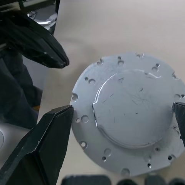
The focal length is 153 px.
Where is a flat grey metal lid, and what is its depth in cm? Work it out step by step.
Position in the image: (128, 112)
Edge pixels: (121, 174), (137, 53)
Size in the image = √((137 − 121)² + (174 − 53)²) = 122 px
Actual size ≈ 8.0 cm
Distance = focal length × actual size / size in the image = 153 × 8.0 / 122 = 10.0 cm
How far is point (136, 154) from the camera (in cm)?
9.3
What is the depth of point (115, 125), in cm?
9.6
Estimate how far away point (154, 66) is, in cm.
10.5
